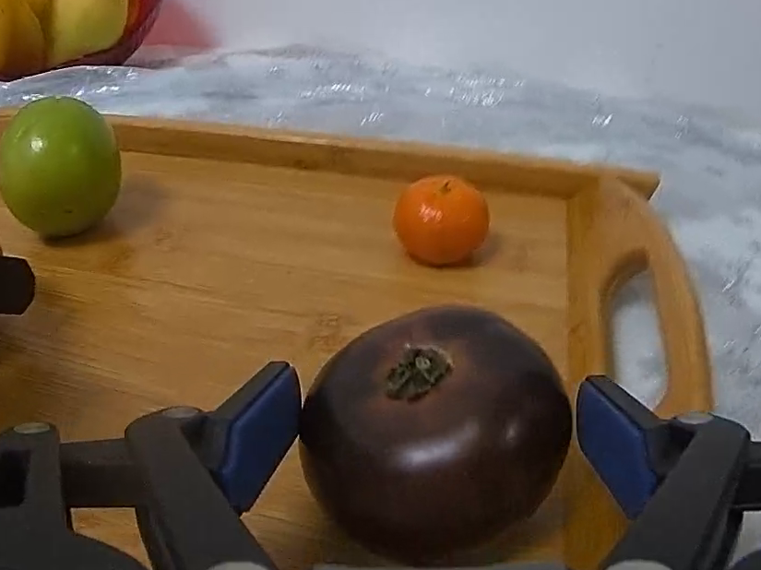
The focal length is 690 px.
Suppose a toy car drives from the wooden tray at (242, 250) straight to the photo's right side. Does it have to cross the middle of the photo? Yes
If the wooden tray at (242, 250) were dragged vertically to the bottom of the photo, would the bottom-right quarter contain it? No
